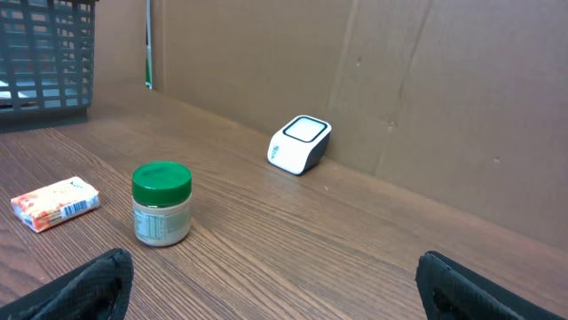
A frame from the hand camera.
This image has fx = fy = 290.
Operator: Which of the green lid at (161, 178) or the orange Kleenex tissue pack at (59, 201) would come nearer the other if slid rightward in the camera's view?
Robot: the orange Kleenex tissue pack
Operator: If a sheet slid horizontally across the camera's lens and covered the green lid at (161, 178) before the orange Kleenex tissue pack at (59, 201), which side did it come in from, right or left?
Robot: right
